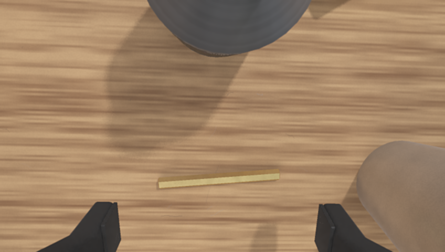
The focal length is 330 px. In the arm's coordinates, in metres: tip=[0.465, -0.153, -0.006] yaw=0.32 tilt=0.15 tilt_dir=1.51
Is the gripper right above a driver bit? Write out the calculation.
Driver bit: at (218, 178)
Spot straight below the gripper: (214, 182)
Error right in the picture ≈ 0.004 m
Error up in the picture ≈ 0.002 m
Picture right, in the arm's axes = (cos(yaw), sin(yaw)) = (cos(0.32), sin(0.32)) = (0.949, 0.315)
Picture up, in the arm's axes = (-sin(yaw), cos(yaw)) = (-0.315, 0.949)
Move = error right · picture right + error up · picture up = 0.004 · (0.949, 0.315) + 0.002 · (-0.315, 0.949) = (0.003, 0.003) m
New position = tip + move = (0.465, -0.153) + (0.003, 0.003) = (0.468, -0.150) m
Distance to move = √(0.003² + 0.003²) = 0.004 m
Lined up (within 0.02 m)? 0.004 < 0.02, so yes
